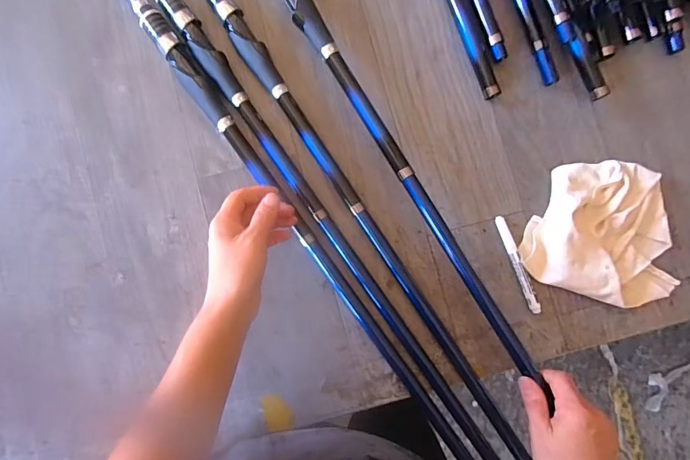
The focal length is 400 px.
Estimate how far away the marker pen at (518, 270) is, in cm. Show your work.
Opposite edges: (498, 215), (538, 314)
Physical size parallel to the image plane ≈ 12.9 cm
Size in pixels = sqrt((538 - 498)^2 + (314 - 215)^2) = 107 px
Distance = focal length * physical size / size in pixels = 400 * 12.9 / 107 = 48.2 cm
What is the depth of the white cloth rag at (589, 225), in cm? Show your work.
Opposite edges: (518, 245), (671, 245)
Physical size parallel to the image plane ≈ 18.1 cm
Size in pixels = 671 - 518 = 153 px
Distance = focal length * physical size / size in pixels = 400 * 18.1 / 153 = 47.3 cm
